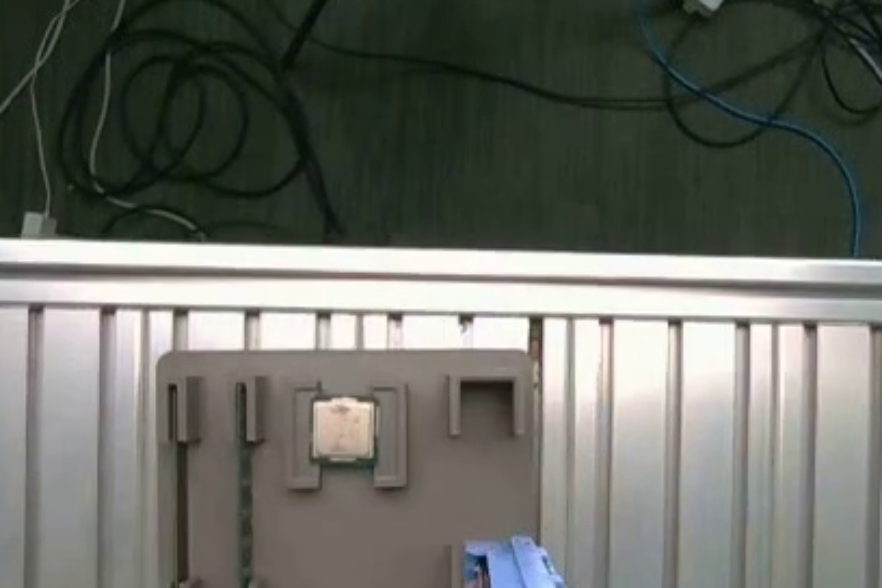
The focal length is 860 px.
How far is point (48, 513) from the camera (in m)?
0.473
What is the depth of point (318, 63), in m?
1.319
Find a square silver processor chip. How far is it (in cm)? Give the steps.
Position in the image: (344, 422)
Edges: (343, 398), (343, 463)
Size in pixels = 463 - 398 = 65 px
True size ≈ 3.5 cm
Depth = focal length * true size / size in pixels = 860 * 3.5 / 65 = 46.3 cm
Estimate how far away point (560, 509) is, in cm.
48.9
